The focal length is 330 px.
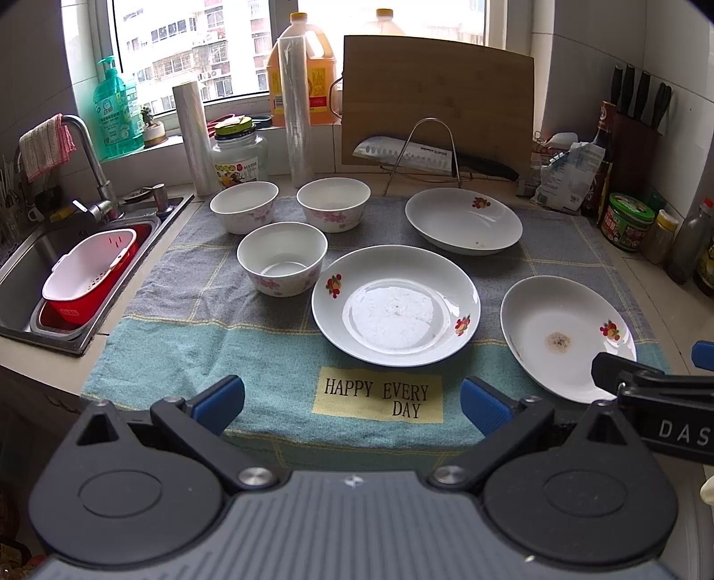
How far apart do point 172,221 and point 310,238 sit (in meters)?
0.322

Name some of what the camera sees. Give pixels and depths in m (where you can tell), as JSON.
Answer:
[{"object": "sink", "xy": [27, 263]}, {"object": "towel", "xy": [214, 339], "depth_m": 0.341}, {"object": "rack", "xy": [406, 144], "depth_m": 0.507}, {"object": "cutting board", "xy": [437, 98], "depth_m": 0.479}]

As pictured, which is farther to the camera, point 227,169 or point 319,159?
point 319,159

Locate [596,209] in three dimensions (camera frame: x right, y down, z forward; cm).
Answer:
(47.8, -18.1, 51.1)

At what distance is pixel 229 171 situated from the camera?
53.4 cm

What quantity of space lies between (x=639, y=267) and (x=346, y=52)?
2.074 ft

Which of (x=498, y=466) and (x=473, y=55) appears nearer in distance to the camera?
(x=498, y=466)

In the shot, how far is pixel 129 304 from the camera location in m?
0.381

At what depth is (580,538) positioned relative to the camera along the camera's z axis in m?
0.035

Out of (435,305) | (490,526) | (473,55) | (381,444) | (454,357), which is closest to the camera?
(490,526)

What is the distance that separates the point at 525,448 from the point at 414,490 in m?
0.035

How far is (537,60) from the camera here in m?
0.474

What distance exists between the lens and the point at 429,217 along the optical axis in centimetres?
49.1

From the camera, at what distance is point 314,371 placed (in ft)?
1.036

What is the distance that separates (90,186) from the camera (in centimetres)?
61.3

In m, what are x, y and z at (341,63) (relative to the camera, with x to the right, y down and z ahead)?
(-0.025, -0.451, 0.516)

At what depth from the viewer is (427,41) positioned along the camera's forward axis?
1.410 ft

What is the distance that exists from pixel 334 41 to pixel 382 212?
14.27 inches
